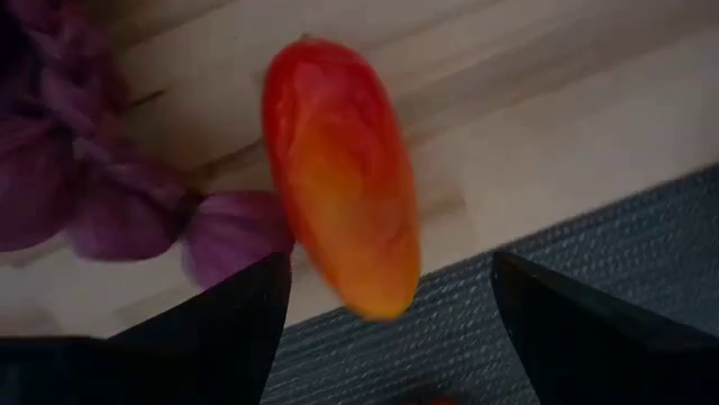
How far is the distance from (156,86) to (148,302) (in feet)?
0.375

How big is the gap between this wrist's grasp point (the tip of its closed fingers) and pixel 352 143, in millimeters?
47

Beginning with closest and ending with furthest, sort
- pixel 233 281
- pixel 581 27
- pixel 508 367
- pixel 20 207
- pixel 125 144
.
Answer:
pixel 233 281
pixel 20 207
pixel 125 144
pixel 581 27
pixel 508 367

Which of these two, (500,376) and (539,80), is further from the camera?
(500,376)

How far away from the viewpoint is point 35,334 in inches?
7.81

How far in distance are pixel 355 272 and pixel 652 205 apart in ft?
0.588

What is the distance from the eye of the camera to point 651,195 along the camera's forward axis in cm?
20.2

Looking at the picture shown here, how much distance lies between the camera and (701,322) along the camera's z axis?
230 millimetres

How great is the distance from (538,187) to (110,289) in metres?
0.238

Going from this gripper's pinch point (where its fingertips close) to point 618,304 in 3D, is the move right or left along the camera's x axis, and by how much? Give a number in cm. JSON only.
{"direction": "right", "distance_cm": 4.1}

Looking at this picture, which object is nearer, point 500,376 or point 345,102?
point 345,102

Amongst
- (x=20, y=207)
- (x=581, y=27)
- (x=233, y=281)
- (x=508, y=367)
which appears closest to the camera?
(x=233, y=281)

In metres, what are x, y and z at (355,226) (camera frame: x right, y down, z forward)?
(-0.002, 0.008, 0.137)

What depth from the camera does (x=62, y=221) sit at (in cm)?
12.7

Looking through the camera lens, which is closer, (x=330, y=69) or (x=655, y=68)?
(x=330, y=69)

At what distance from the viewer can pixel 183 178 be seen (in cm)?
18.1

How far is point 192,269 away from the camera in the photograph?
0.149 meters

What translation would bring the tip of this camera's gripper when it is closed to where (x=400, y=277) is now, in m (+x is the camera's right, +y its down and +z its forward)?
(0.006, 0.010, 0.040)

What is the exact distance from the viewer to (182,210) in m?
0.144

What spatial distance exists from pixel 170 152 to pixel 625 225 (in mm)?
249

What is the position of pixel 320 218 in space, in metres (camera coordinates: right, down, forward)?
(-0.015, 0.005, 0.135)

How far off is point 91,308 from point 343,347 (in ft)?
0.461

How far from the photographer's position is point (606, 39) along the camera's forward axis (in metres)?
0.177

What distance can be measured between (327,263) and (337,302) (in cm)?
6.9

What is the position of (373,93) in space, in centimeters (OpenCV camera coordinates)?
(0.4, -4.1, 13.3)

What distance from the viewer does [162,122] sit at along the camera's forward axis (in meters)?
0.173

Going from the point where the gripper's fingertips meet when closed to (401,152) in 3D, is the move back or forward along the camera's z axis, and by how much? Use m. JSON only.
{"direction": "forward", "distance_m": 0.032}
